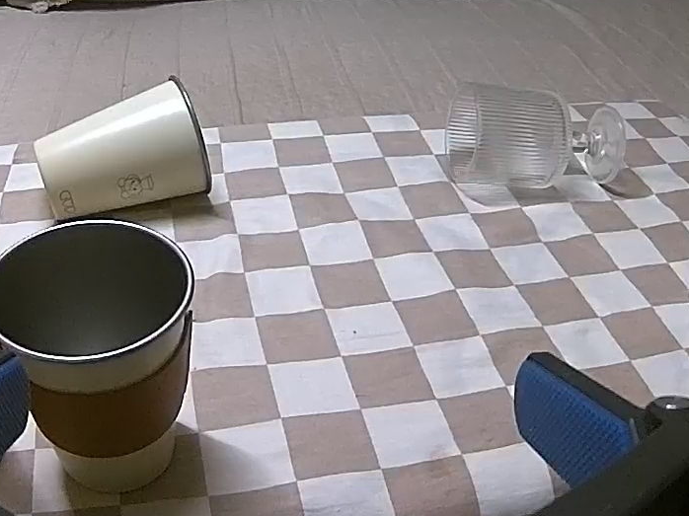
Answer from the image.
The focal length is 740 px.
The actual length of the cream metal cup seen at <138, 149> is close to 11 centimeters.
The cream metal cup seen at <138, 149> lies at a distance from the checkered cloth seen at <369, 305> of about 17 centimeters.
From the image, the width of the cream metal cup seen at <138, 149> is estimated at 7 centimeters.
